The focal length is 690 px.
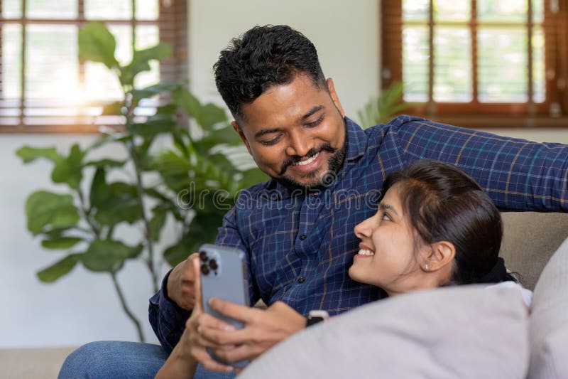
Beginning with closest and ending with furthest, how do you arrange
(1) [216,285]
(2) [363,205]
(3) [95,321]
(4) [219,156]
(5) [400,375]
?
(5) [400,375]
(1) [216,285]
(2) [363,205]
(4) [219,156]
(3) [95,321]

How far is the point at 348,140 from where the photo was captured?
4.58ft

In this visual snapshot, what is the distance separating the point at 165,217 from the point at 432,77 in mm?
1420

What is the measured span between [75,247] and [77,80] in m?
0.77

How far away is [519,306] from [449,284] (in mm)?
438

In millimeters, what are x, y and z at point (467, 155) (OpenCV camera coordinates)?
(335, -62, 1251)

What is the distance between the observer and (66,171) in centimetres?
275

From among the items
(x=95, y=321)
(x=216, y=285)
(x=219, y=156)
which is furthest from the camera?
(x=95, y=321)

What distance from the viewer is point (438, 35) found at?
3268 millimetres

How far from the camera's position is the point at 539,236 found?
137cm

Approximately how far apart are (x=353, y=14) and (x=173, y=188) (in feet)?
4.08

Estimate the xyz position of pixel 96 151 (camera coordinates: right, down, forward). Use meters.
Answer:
(-0.87, -0.18, 3.19)

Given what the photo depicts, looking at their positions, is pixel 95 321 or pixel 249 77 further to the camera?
pixel 95 321

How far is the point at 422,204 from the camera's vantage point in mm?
1142

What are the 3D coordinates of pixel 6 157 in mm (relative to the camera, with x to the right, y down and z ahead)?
(-1288, -148, 3186)

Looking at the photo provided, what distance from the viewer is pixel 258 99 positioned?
1.37m

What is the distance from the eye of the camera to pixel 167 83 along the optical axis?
268 cm

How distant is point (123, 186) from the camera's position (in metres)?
2.90

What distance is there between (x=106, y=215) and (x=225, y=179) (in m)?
0.55

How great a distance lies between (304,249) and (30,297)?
2.27 meters

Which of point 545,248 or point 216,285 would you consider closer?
point 216,285

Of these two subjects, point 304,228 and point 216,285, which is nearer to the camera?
point 216,285

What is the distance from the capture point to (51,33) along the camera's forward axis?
10.5 feet
